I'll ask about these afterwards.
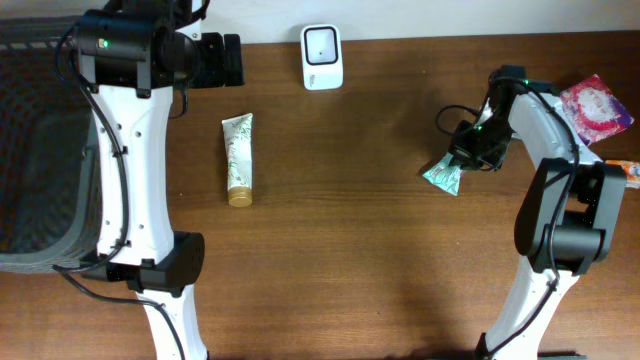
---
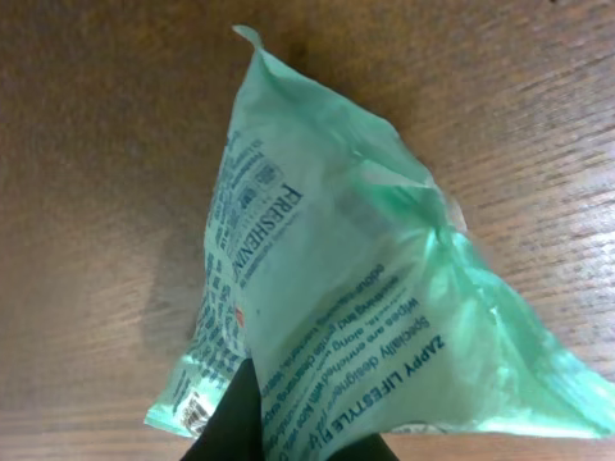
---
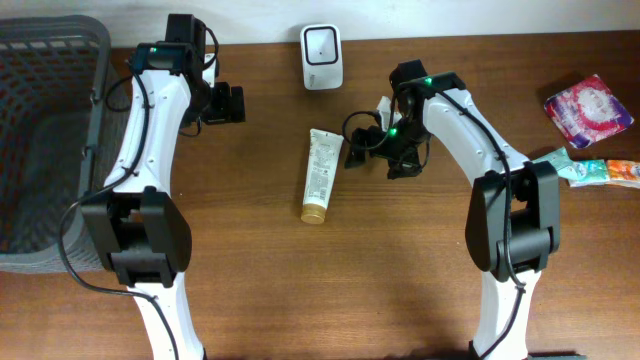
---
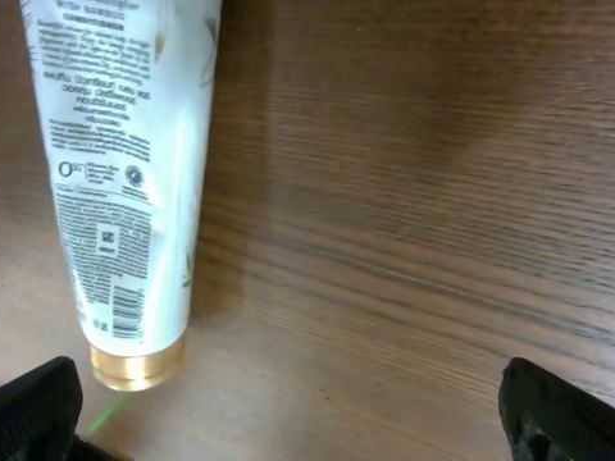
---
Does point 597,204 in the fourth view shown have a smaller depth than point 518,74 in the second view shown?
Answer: No
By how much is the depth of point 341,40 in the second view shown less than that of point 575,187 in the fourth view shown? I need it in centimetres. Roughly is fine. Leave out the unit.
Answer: 3
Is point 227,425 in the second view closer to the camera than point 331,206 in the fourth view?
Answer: Yes
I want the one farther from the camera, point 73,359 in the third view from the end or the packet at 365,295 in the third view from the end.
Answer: point 73,359 in the third view from the end
